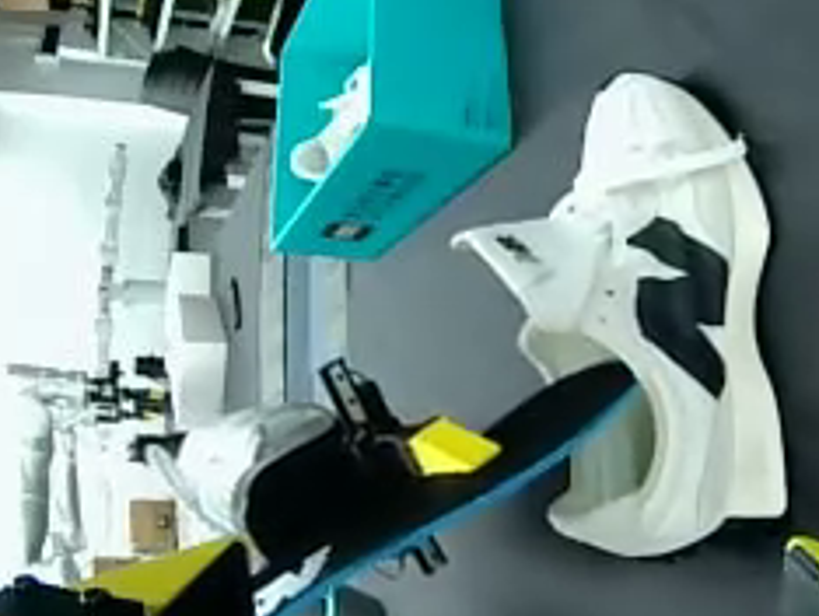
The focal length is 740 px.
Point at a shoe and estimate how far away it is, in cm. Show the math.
Position in the image: (642, 278)
Edges: (530, 355), (761, 274)
Span in the image = sqrt((761 - 530)^2 + (355 - 274)^2) = 245 px
True span: about 13.6 cm
Depth = focal length * true span / span in the image = 740 * 13.6 / 245 = 41.1 cm
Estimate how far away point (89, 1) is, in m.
4.24
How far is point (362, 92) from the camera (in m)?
0.74
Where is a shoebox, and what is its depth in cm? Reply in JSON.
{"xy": [407, 1], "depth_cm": 63.5}
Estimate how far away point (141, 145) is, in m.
4.64
